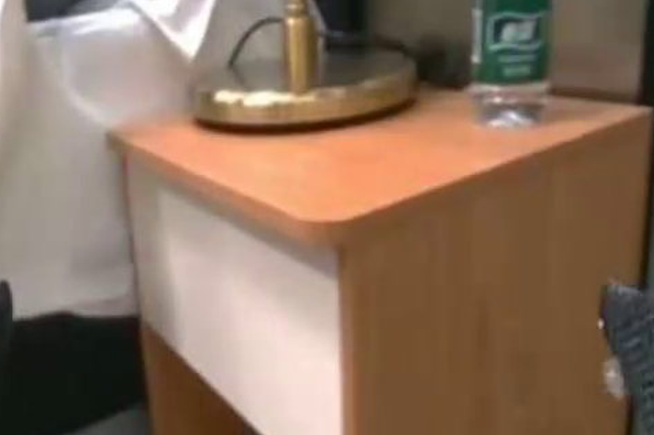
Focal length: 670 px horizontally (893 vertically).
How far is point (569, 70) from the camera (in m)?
0.623
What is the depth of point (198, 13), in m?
0.744
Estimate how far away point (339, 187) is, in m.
0.454
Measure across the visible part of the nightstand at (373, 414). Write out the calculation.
Real size ≈ 50.5 cm
Edge pixels: (152, 414), (625, 414)
Size in the image = 625 - 152 = 473 px
